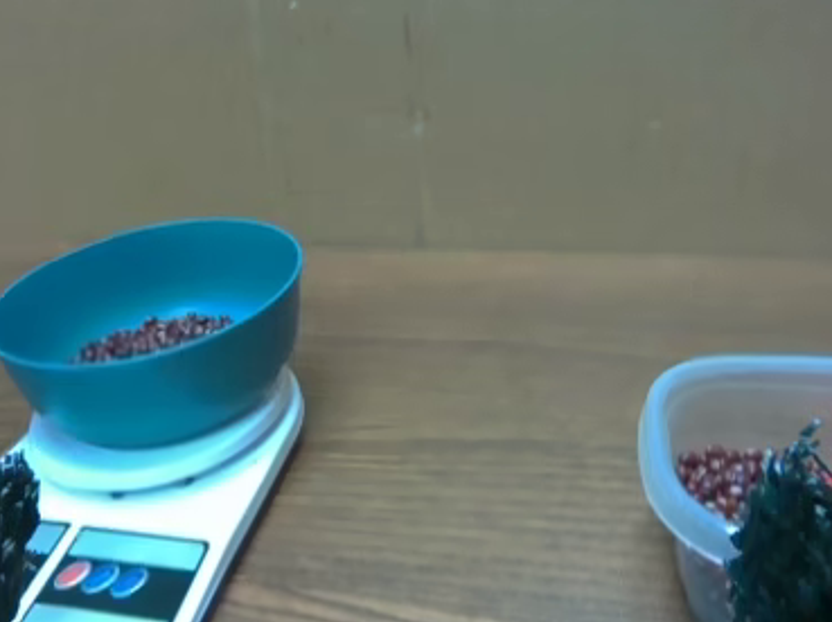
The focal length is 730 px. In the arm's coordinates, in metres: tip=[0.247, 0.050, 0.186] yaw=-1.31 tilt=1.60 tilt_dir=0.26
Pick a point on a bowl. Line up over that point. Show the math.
Bowl: pixel (140, 391)
Going straight down, the gripper lands: below the picture
Error right in the picture ≈ -0.126 m
Error up in the picture ≈ 0.201 m
Picture right, in the arm's axes = (cos(yaw), sin(yaw)) = (cos(-1.31), sin(-1.31)) = (0.258, -0.966)
Picture up, in the arm's axes = (-sin(yaw), cos(yaw)) = (0.966, 0.258)
Move = error right × picture right + error up × picture up = -0.126 × (0.258, -0.966) + 0.201 × (0.966, 0.258) = (0.162, 0.174) m
Target = tip + move = (0.247, 0.050) + (0.162, 0.174) = (0.409, 0.224) m
Length of the move = √(0.162² + 0.174²) = 0.238 m
Lined up already (within 0.02 m)? 0.238 ≥ 0.02, so no
